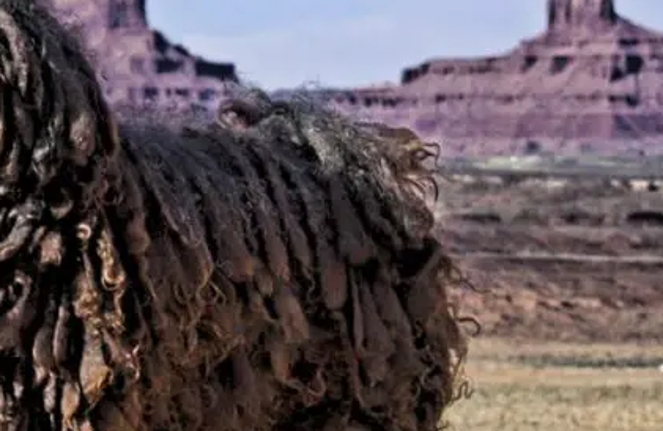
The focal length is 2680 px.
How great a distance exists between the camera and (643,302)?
7143 centimetres

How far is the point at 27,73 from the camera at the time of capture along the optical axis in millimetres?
10511

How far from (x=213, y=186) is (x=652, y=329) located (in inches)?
2169

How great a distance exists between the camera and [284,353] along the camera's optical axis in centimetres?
1166

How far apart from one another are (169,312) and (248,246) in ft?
2.32

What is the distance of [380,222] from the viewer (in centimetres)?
1240

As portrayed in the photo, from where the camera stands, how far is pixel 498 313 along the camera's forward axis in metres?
68.1

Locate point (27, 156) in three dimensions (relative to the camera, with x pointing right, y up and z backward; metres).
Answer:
(-1.20, 0.23, -10.55)

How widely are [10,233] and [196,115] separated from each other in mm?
2308

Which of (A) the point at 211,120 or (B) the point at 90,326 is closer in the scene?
(B) the point at 90,326

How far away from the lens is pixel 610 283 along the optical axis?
73964 mm

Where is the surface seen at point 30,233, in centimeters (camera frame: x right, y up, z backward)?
(-119, -7, -1058)

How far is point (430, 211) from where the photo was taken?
499 inches

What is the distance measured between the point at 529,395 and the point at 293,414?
117 feet

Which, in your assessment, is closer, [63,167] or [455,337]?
[63,167]

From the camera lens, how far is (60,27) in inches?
430

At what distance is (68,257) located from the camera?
1068cm

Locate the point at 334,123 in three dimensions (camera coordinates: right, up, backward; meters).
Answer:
(0.01, 0.44, -12.85)

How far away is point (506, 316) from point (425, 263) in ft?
182

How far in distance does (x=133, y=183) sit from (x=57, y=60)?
0.59 metres
